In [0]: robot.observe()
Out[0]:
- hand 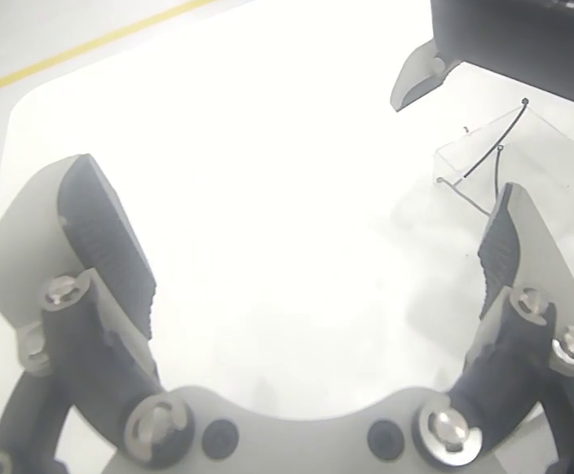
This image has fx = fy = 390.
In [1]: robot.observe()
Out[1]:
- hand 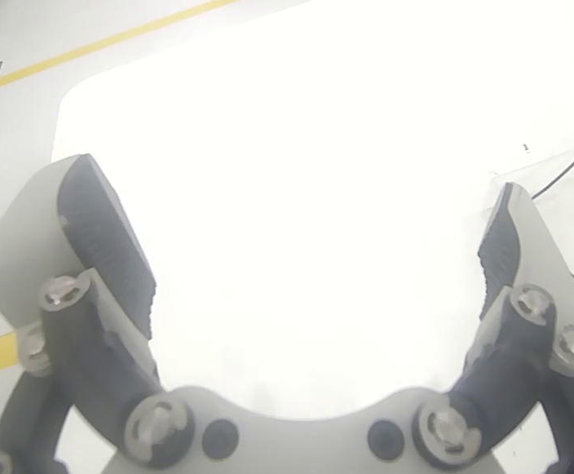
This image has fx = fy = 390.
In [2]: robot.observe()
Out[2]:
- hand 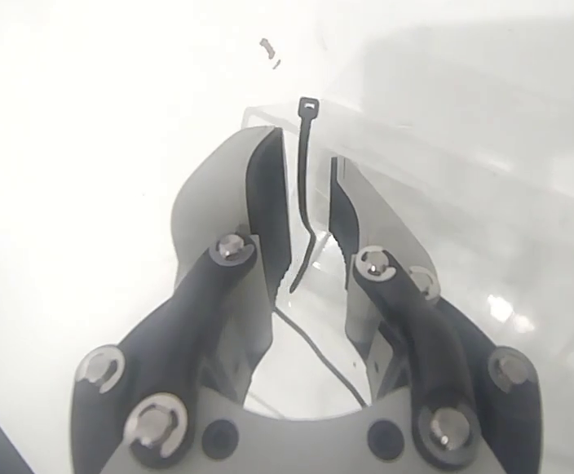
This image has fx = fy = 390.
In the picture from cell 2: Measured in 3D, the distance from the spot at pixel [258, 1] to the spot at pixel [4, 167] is 8.9 inches.
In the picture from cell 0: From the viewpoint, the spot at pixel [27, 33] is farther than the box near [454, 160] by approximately 72.2 inches.
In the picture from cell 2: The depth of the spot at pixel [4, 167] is 10.4 inches.
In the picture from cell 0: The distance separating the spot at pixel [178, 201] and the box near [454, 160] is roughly 10.5 inches.
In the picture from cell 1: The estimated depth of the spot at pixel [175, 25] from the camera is 75.5 inches.
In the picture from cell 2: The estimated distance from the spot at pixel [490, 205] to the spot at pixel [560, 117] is 1.3 inches.
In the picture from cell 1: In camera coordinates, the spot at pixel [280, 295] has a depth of 13.2 inches.
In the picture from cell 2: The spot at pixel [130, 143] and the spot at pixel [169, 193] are 1.3 inches apart.
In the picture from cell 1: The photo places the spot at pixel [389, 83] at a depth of 16.8 inches.
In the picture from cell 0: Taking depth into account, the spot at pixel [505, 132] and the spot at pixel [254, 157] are 9.7 inches apart.
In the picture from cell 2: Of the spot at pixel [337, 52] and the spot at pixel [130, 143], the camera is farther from the spot at pixel [130, 143].
